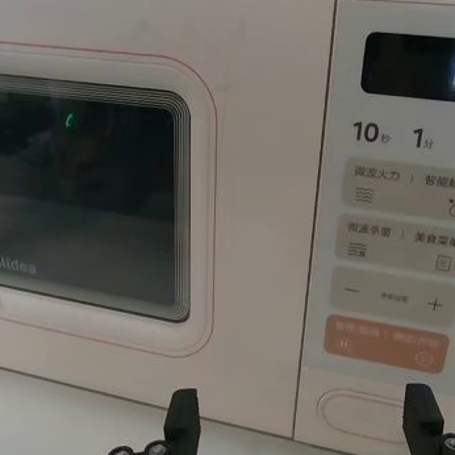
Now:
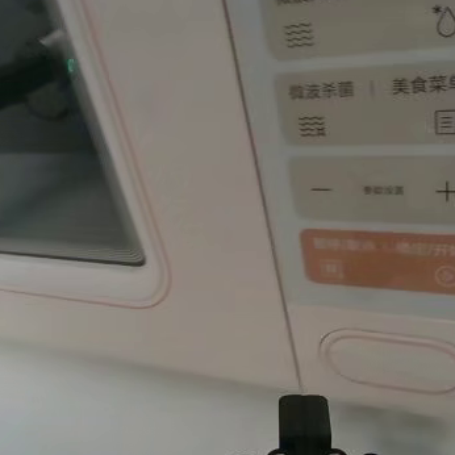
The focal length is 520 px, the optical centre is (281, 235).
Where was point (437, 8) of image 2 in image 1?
[451, 200]
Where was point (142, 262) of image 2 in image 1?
[183, 320]
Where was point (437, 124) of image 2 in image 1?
[437, 263]
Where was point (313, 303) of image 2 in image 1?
[323, 367]
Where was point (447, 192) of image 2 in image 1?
[435, 305]
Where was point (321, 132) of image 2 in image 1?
[362, 254]
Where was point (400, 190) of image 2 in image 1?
[405, 298]
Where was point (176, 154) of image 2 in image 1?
[249, 248]
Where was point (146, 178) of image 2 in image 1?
[217, 260]
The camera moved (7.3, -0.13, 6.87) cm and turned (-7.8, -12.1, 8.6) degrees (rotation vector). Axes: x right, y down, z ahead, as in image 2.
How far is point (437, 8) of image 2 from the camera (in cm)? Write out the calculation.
Match in image 1: (451, 200)
Lens distortion: small
With the camera's turn undone = (451, 200) rotated by (7.8, 12.1, -8.6) degrees = (575, 83)
Disparity in x = 575 - 437 = 138 px
Pixels from centre = 575 - 281 = 294 px
Depth = (focal length * move right - pixels from centre * move ahead) / disparity = (520 * 7.3 - 294 * 6.87) / 138 = (3796 - 2019.78) / 138 = 1776.22 / 138 = 12.9 cm
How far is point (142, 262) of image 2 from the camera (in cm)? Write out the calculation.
Match in image 1: (183, 320)
Lens distortion: small
With the camera's turn undone = (183, 320) rotated by (7.8, 12.1, -8.6) degrees = (302, 253)
Disparity in x = 302 - 142 = 160 px
Pixels from centre = 302 - 281 = 21 px
Depth = (focal length * move right - pixels from centre * move ahead) / disparity = (520 * 7.3 - 21 * 6.87) / 160 = (3796 - 144.27) / 160 = 3651.73 / 160 = 22.8 cm
